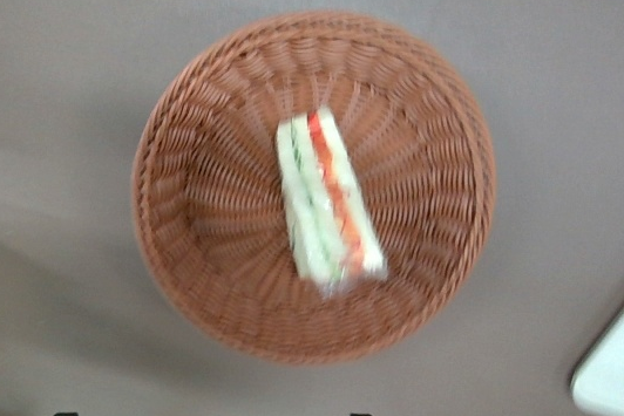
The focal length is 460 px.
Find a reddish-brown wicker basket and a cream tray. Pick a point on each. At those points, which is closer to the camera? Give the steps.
Reddish-brown wicker basket: at (202, 198), depth ≈ 41.8 cm
Cream tray: at (605, 374), depth ≈ 47.3 cm
Compare the depths: 41.8 < 47.3
Closer: reddish-brown wicker basket
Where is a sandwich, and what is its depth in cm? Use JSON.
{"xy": [327, 198], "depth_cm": 33.2}
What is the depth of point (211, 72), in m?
0.34
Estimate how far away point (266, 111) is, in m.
0.38
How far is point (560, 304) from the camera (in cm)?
44.7
